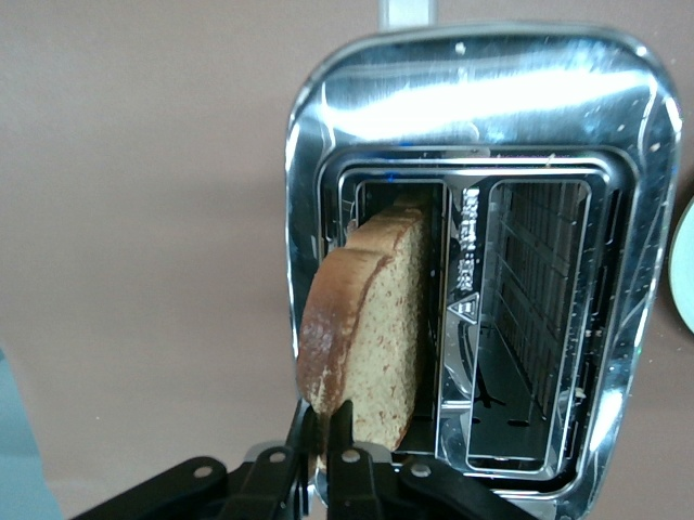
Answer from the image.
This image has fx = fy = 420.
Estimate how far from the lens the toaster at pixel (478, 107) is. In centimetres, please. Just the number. 15.0
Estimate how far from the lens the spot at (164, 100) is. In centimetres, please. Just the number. 34.2
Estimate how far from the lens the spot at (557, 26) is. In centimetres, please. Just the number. 14.4
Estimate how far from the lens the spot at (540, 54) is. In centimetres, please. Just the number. 14.3
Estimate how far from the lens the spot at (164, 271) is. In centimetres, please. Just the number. 39.3
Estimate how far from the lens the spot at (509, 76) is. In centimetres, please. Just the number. 14.6
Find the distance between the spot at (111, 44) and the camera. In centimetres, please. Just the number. 33.3
